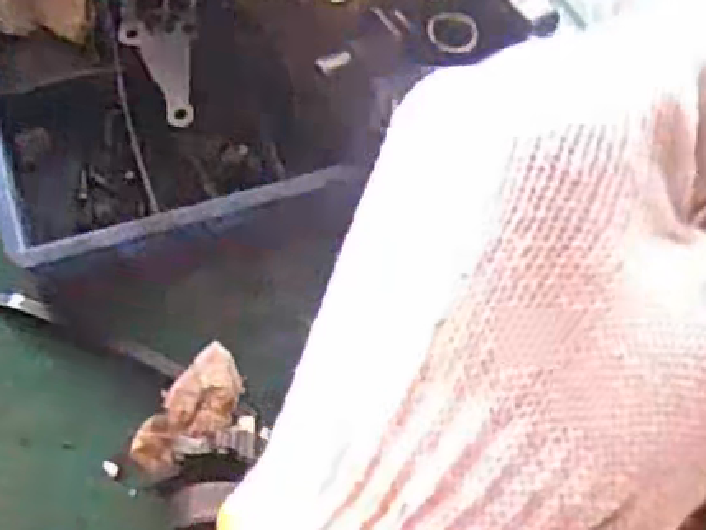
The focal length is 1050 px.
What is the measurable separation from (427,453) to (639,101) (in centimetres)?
6.0

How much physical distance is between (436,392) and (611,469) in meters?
0.027

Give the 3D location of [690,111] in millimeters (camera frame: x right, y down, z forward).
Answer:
(49, -23, 161)

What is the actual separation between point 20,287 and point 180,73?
0.221m

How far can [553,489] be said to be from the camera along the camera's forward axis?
0.506 ft

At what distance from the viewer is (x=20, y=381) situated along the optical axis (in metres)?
0.838

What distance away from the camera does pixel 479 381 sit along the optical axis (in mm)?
156

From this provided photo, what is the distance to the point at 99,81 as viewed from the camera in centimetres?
90.4

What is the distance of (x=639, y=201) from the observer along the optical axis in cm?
16.0

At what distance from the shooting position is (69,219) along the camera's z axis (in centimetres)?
86.8

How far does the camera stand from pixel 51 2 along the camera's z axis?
907 mm

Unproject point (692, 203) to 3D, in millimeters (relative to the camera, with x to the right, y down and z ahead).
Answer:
(52, -10, 170)

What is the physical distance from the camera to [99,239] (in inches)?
30.04

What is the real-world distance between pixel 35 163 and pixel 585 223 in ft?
2.586

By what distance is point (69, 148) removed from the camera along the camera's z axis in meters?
0.890

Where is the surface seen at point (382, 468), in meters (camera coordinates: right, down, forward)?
(0.004, 0.031, 0.160)

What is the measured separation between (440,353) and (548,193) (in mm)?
28
